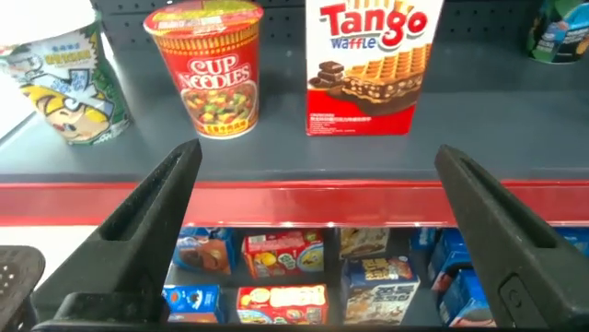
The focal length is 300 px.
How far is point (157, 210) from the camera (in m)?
0.09
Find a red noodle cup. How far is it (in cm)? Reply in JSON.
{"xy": [203, 31], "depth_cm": 21.7}
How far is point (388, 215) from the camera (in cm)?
25.6
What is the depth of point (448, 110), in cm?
31.7
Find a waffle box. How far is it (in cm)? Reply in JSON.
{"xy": [369, 35], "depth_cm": 22.3}
